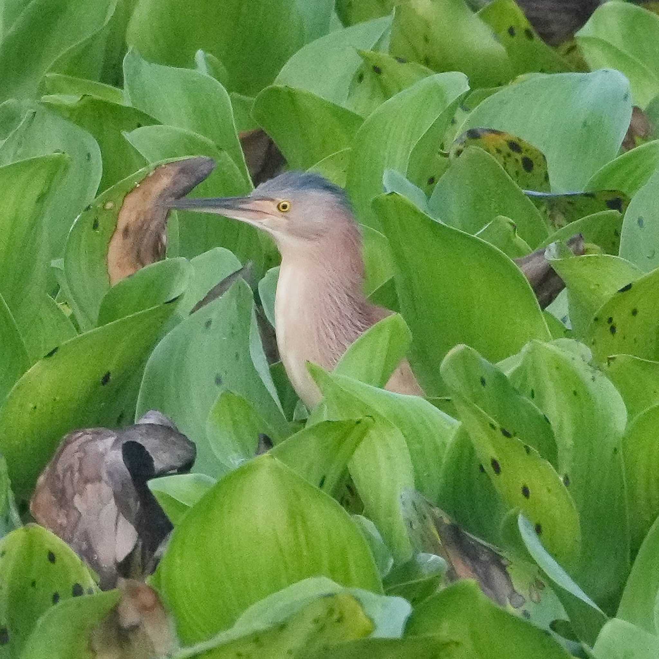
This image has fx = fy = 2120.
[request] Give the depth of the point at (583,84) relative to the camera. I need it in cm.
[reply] About 146.8 cm from the camera.
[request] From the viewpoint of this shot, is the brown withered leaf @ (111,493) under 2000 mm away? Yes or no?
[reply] yes
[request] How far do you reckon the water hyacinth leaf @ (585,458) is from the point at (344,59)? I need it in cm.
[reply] Just about 58.8 cm.
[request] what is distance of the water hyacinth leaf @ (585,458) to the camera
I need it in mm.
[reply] About 1099 mm from the camera.
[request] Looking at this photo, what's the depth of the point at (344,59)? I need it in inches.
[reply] Roughly 63.2 in from the viewpoint.
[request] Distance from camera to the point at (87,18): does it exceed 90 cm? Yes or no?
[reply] yes
